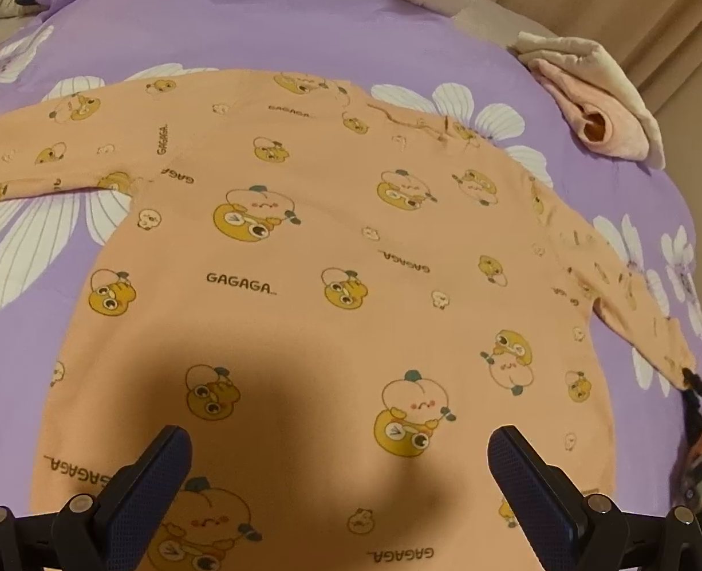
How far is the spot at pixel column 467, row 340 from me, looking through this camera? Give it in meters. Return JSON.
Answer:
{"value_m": 0.201}
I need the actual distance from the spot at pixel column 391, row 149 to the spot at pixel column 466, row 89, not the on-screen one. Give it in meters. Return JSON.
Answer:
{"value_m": 0.206}
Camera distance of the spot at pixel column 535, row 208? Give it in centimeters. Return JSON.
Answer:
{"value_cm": 30.6}
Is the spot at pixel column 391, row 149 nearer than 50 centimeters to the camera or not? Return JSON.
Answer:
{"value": true}
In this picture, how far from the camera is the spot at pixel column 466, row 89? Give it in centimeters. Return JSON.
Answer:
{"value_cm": 37.8}
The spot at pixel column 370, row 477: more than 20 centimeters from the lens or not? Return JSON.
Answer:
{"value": false}
